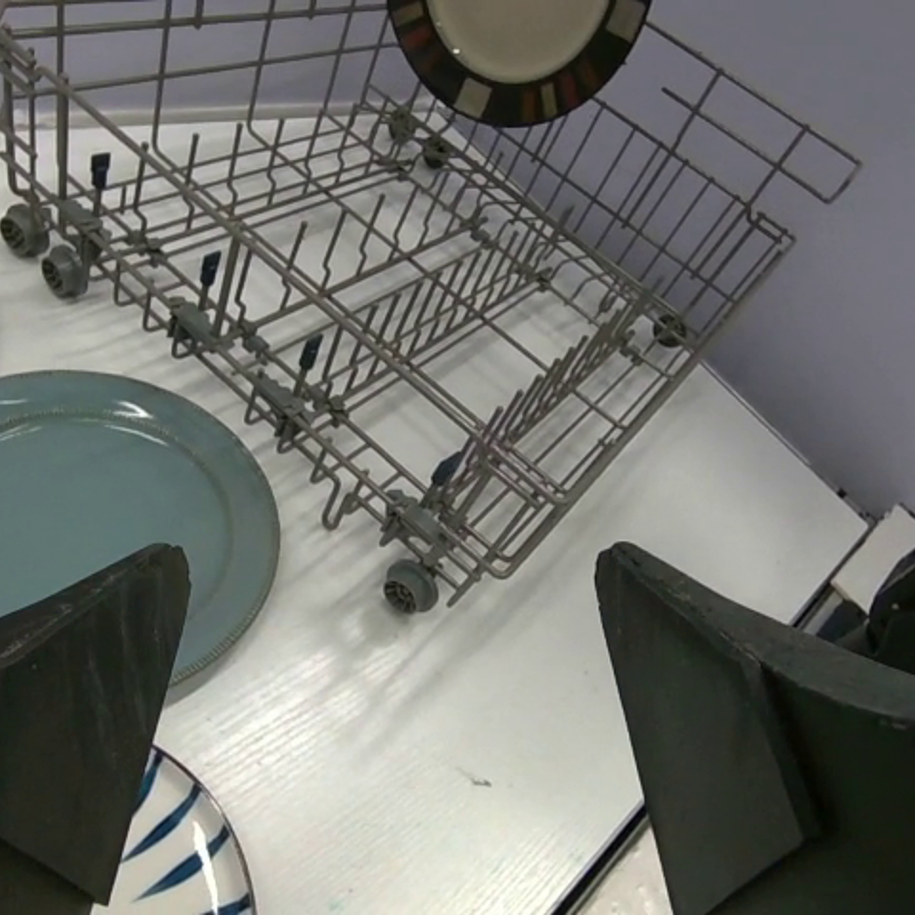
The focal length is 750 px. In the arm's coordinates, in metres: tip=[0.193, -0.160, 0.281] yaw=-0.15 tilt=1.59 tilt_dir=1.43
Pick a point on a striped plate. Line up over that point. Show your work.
Striped plate: at (183, 866)
Where the gripper would land: (199, 860)
Gap right in the image ≈ -0.007 m
Gap up in the image ≈ -0.003 m
Image right, in the arm's axes = (cos(yaw), sin(yaw)) = (cos(-0.15), sin(-0.15)) = (0.989, -0.149)
Image up, in the arm's axes = (-sin(yaw), cos(yaw)) = (0.149, 0.989)
Move = gap right × image right + gap up × image up = -0.007 × (0.989, -0.149) + (-0.003) × (0.149, 0.989) = (-0.007, -0.002) m
Target = tip + move = (0.193, -0.160) + (-0.007, -0.002) = (0.186, -0.162) m
Length of the move = √((-0.007)² + (-0.002)²) = 0.007 m
Lined up before the move (within 0.02 m)? 0.007 < 0.02, so yes
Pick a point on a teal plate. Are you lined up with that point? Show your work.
Teal plate: at (23, 481)
Where the gripper would land: (199, 860)
Gap right in the image ≈ -0.134 m
Gap up in the image ≈ 0.187 m
Image right, in the arm's axes = (cos(yaw), sin(yaw)) = (cos(-0.15), sin(-0.15)) = (0.989, -0.149)
Image up, in the arm's axes = (-sin(yaw), cos(yaw)) = (0.149, 0.989)
Move = gap right × image right + gap up × image up = -0.134 × (0.989, -0.149) + 0.187 × (0.149, 0.989) = (-0.105, 0.205) m
Target = tip + move = (0.193, -0.160) + (-0.105, 0.205) = (0.088, 0.045) m
Length of the move = √((-0.105)² + 0.205²) = 0.230 m
Lined up (within 0.02 m)? 0.230 ≥ 0.02, so no
